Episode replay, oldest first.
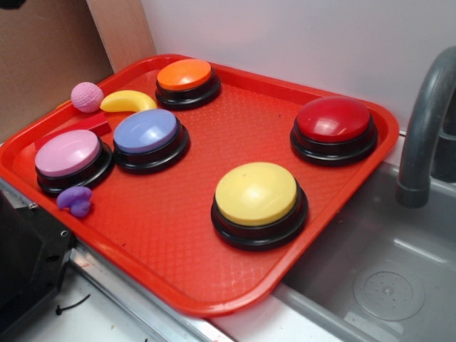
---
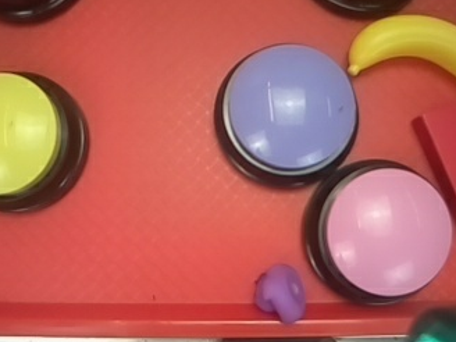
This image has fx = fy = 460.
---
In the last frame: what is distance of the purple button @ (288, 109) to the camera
254 millimetres or so.
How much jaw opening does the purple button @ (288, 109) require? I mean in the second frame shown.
Best guess: 78 millimetres.
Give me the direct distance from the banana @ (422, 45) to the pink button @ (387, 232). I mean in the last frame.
Close to 116 millimetres.
